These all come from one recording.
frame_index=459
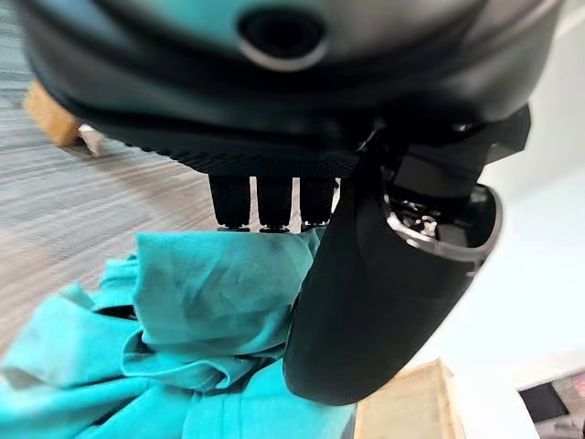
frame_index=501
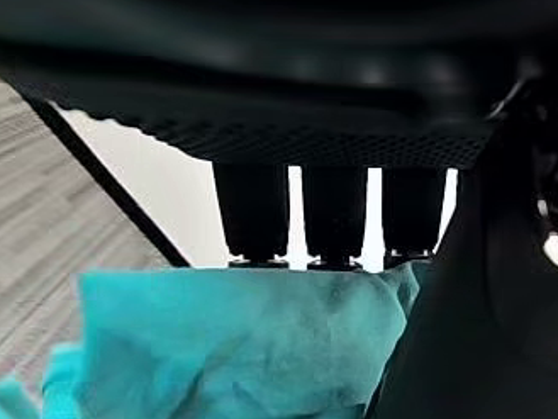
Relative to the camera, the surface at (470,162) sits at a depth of 103 mm.
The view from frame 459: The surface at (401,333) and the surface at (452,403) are 885 mm apart.
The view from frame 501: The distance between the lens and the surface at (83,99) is 69 mm.
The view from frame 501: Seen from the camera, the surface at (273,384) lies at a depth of 111 mm.
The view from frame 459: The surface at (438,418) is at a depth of 737 mm.
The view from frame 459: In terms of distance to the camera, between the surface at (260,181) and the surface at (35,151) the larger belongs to the surface at (35,151).
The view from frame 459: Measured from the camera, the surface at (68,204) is 702 mm away.
